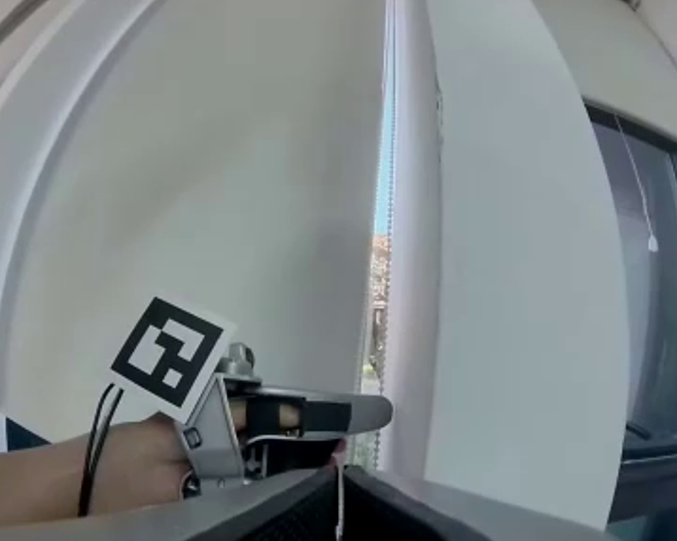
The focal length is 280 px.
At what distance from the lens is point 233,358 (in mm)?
169

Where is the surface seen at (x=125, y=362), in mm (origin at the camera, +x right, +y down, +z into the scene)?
(-128, 50, 142)

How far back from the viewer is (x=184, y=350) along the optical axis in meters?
0.149

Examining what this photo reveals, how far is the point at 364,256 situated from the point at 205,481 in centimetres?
25.6

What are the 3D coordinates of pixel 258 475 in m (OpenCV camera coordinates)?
(-0.059, 0.143, 0.165)

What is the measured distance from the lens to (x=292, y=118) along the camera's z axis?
0.399m

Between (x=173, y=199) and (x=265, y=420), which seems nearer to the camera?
(x=265, y=420)

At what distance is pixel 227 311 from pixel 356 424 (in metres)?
0.210

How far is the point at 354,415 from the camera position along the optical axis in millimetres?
174

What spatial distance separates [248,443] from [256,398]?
3.1cm

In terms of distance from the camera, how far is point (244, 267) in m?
0.332

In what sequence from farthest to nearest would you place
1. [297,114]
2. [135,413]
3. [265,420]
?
[297,114] → [135,413] → [265,420]

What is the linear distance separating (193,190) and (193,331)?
294 millimetres

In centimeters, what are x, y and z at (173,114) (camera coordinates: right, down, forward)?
(-28.3, -28.0, 44.5)

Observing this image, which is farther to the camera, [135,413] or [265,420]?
[135,413]

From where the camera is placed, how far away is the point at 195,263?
34.3 centimetres

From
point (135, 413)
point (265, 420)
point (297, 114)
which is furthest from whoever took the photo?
point (297, 114)

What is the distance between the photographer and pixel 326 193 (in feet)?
1.148

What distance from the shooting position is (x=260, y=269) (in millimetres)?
329

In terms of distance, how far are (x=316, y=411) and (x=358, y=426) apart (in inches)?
1.29

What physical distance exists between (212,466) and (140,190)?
43.0 cm

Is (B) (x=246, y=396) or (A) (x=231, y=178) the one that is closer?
(B) (x=246, y=396)

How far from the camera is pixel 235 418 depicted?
15.5cm
